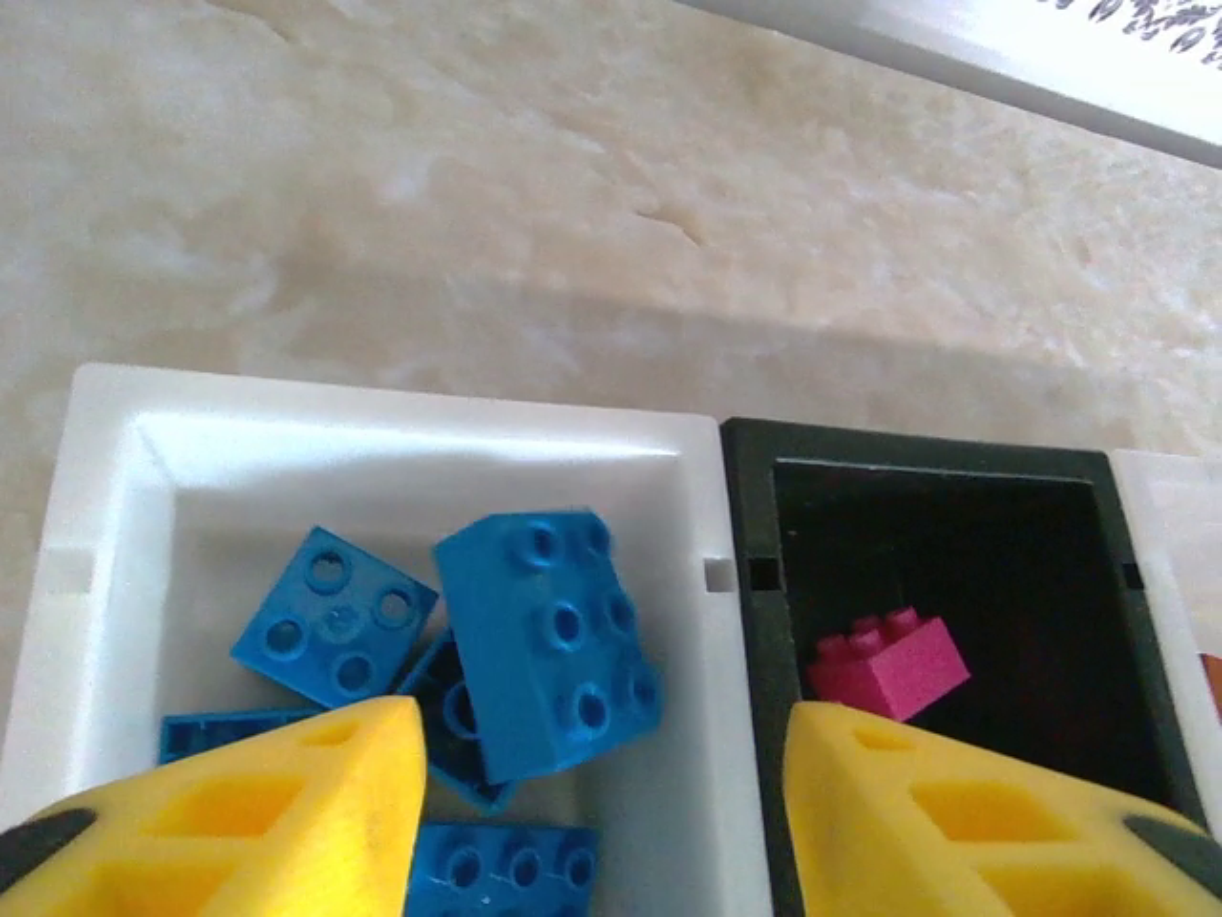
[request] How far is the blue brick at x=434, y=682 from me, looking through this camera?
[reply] 15.8 centimetres
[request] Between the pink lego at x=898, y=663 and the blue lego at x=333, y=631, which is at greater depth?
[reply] the pink lego
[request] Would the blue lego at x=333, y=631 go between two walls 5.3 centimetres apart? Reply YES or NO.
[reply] YES
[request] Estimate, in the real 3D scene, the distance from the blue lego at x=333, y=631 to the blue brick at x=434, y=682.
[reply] 2.4 centimetres
